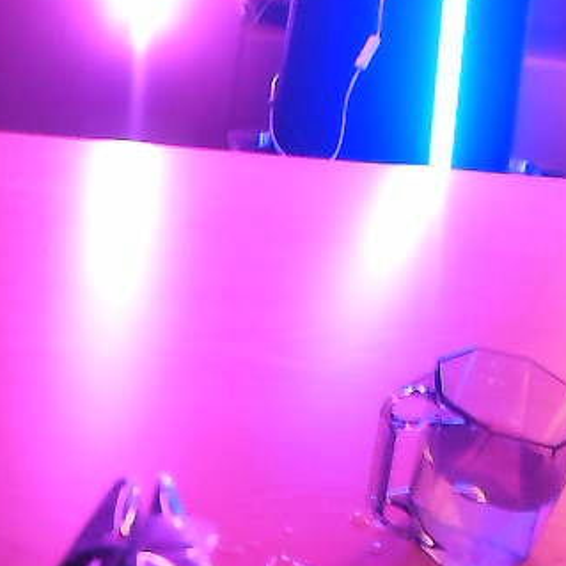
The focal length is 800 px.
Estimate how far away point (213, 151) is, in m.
0.996
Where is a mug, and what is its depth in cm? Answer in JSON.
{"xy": [490, 471], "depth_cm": 40.2}
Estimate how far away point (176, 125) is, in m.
1.647
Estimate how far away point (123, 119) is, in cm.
163.0
